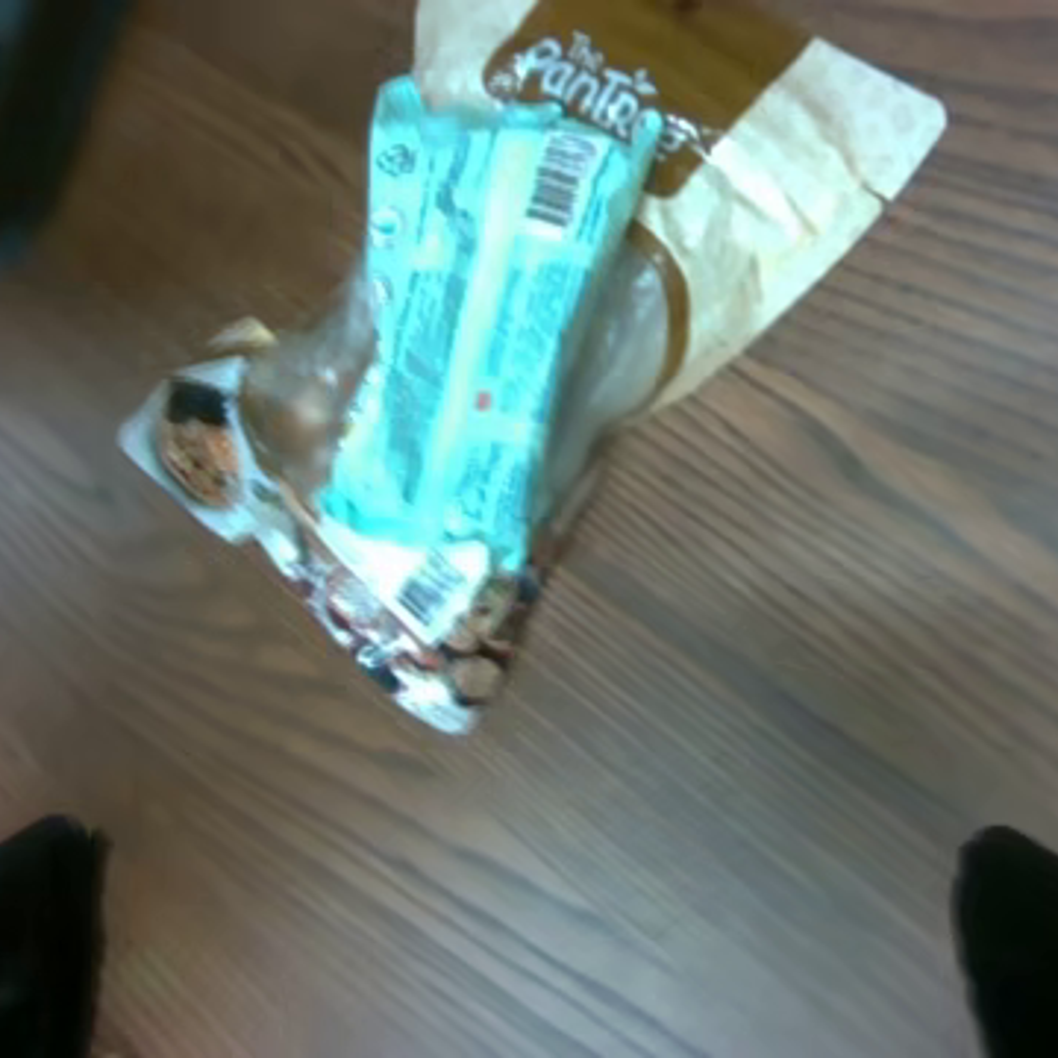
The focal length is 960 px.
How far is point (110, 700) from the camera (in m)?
0.380
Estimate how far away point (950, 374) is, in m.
0.245
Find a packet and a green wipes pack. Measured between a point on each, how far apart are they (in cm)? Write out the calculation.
Packet: at (786, 136), depth ≈ 25.0 cm
Green wipes pack: at (506, 186), depth ≈ 24.3 cm
Offset in the image plane ≈ 7.5 cm
Depth offset = 25.0 - 24.3 = 0.7 cm
Straight-line distance = √(offset in the image plane² + depth offset²) = √(7.5² + 0.7²) = 7.5 cm
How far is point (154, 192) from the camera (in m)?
0.368
